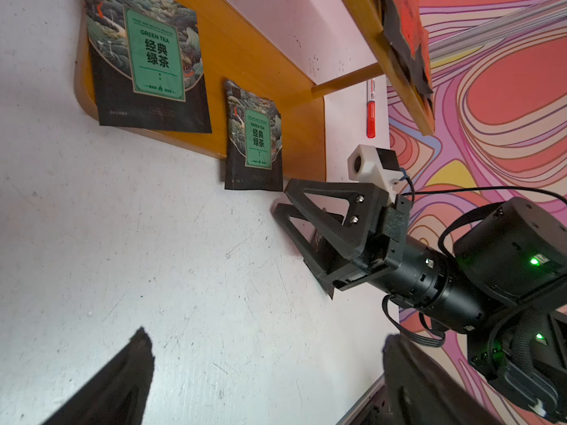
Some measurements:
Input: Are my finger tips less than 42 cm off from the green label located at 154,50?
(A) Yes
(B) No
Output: A
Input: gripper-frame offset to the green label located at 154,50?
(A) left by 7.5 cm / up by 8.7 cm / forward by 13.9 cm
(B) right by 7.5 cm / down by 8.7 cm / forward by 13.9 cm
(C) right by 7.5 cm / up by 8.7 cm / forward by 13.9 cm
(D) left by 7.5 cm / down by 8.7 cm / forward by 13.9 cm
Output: A
